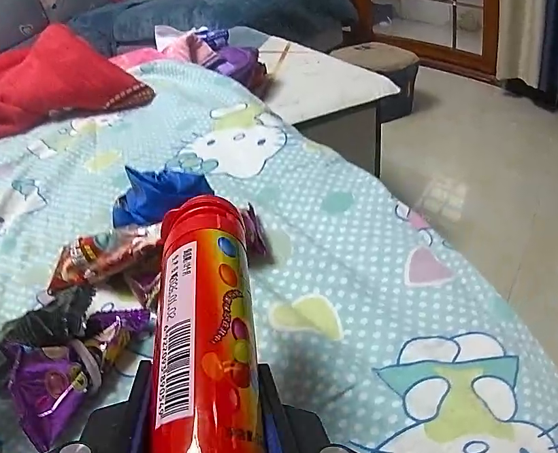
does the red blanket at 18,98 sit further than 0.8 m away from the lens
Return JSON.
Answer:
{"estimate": false}
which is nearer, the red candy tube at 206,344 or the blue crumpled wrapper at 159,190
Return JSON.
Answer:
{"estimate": "red candy tube"}
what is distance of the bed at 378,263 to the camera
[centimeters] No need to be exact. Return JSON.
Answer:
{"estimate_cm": 22}
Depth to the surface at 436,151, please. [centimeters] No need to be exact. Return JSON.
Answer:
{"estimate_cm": 135}
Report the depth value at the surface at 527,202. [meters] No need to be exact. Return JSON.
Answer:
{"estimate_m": 1.13}
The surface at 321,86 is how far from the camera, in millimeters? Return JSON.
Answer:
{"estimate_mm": 772}
